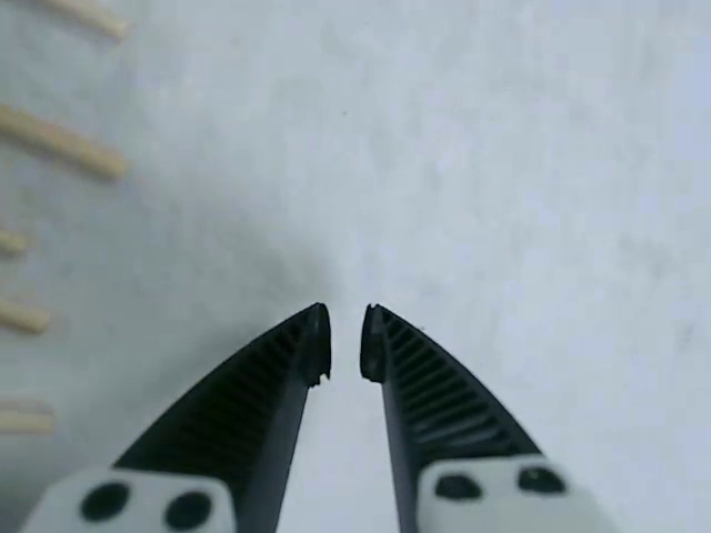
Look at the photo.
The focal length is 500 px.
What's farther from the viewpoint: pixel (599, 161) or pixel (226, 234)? Of pixel (599, 161) and pixel (226, 234), the more remote from the camera is pixel (599, 161).
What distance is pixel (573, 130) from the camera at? From the lens, pixel (573, 130) is about 174 millimetres away.
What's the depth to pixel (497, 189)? Relative to the camera, pixel (497, 189) sits at a depth of 169 millimetres.
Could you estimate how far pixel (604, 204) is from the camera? The distance between the lens and pixel (604, 204) is 178 millimetres.
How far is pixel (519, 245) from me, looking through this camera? The camera sees pixel (519, 245) at a depth of 171 millimetres.
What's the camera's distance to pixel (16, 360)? The camera sees pixel (16, 360) at a depth of 137 millimetres.
